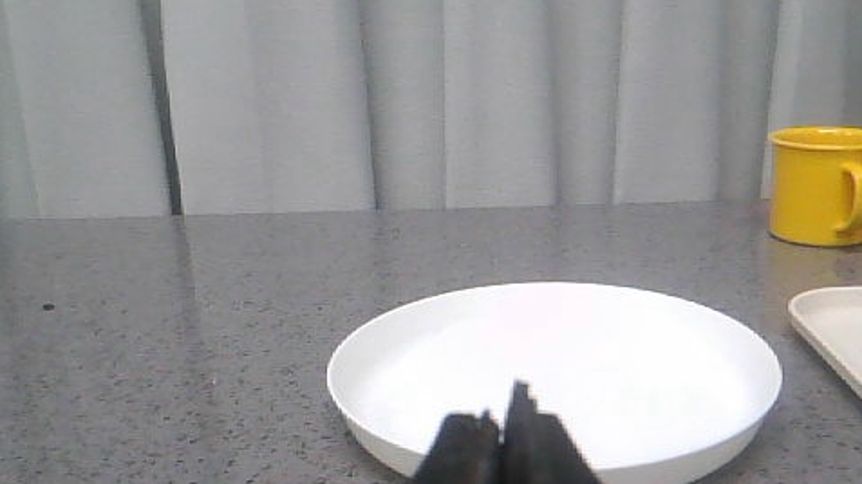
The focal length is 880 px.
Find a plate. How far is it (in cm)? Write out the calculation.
Location: (658, 385)
Edge pixels: (330, 359), (766, 409)
Size in pixels = √((766 − 330)² + (409 − 359)²) = 439 px
Physical size ≈ 17.9 cm
Distance from the camera = focal length × physical size / size in pixels = 880 × 17.9 / 439 = 35.9 cm
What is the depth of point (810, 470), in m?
0.320
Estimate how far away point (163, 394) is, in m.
0.395
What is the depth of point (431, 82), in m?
0.686
